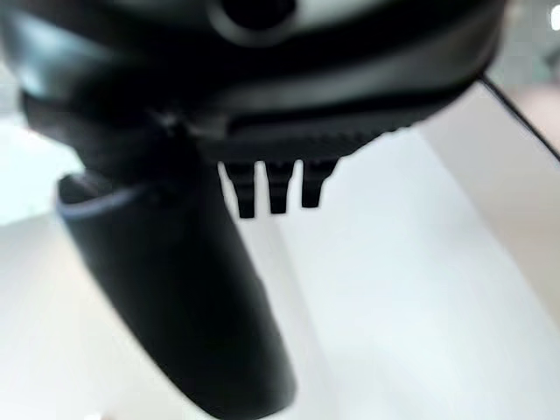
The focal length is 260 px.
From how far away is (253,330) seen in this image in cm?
9.4

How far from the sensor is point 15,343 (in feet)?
2.188

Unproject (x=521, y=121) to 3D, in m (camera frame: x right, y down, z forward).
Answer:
(0.275, -0.111, 0.296)

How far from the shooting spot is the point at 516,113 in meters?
0.300

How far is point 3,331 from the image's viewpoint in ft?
2.226

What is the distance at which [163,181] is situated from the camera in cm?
6.6

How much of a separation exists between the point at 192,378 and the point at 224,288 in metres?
0.037

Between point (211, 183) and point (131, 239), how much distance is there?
0.025m

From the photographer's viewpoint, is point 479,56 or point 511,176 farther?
point 511,176

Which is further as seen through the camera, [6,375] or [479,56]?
[6,375]

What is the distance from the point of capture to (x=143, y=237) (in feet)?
0.223

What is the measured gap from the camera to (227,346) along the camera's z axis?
89 millimetres

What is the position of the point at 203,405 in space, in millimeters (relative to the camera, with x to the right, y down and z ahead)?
(-29, 72, 102)

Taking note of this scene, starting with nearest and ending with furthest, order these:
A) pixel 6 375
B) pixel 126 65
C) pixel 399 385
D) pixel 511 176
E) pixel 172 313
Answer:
pixel 126 65, pixel 172 313, pixel 511 176, pixel 399 385, pixel 6 375

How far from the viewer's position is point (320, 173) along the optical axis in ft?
0.401

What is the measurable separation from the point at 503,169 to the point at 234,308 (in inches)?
12.73

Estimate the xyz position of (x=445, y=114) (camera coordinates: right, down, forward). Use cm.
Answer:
(19.7, -12.4, 31.1)

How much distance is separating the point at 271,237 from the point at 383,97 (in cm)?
79.0

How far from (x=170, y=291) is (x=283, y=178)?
0.106 metres

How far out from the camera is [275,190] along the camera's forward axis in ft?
0.546

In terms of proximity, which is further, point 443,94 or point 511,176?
point 511,176

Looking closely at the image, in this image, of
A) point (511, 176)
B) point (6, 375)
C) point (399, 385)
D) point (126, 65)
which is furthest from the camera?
point (6, 375)
